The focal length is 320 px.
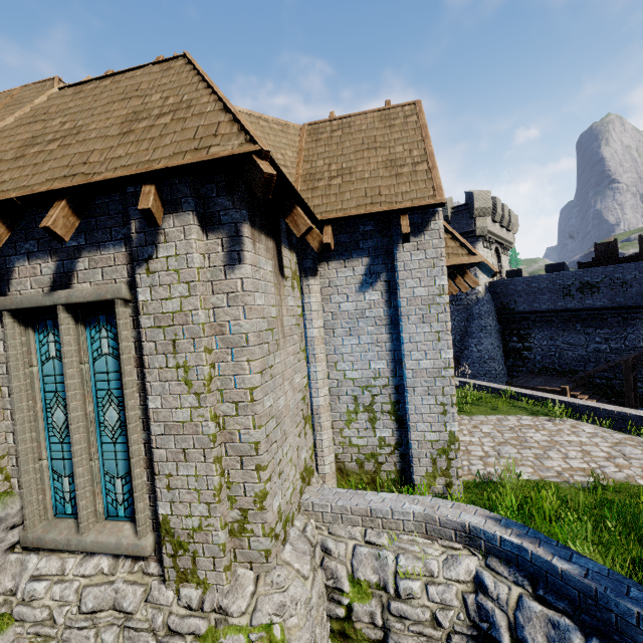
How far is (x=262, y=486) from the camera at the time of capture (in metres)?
4.40

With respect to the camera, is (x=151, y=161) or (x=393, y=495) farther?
(x=393, y=495)

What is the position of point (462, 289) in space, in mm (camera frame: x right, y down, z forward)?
(3828, -858, 8719)

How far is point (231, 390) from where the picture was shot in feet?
14.5

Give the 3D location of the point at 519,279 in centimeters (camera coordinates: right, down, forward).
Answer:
(1481, -311, 2400)

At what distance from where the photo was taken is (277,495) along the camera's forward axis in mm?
4793

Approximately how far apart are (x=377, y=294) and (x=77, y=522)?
21.6ft

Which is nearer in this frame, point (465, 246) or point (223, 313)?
point (223, 313)

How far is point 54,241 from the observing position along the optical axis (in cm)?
492

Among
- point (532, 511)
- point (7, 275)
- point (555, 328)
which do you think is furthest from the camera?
point (555, 328)

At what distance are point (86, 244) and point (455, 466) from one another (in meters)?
7.69

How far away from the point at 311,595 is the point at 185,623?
171cm

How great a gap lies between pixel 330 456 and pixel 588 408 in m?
10.5

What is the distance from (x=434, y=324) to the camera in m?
6.54

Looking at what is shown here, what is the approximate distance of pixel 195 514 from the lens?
4379mm

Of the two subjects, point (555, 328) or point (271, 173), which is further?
point (555, 328)

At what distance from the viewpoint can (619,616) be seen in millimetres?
3492

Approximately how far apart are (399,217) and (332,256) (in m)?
1.62

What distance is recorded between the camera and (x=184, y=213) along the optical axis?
4.24 metres

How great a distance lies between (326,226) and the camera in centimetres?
659

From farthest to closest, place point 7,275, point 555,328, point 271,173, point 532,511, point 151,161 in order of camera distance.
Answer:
1. point 555,328
2. point 532,511
3. point 7,275
4. point 151,161
5. point 271,173

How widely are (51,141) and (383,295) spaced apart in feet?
21.0

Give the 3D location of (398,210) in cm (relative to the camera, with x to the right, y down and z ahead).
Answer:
(150, -216, 627)
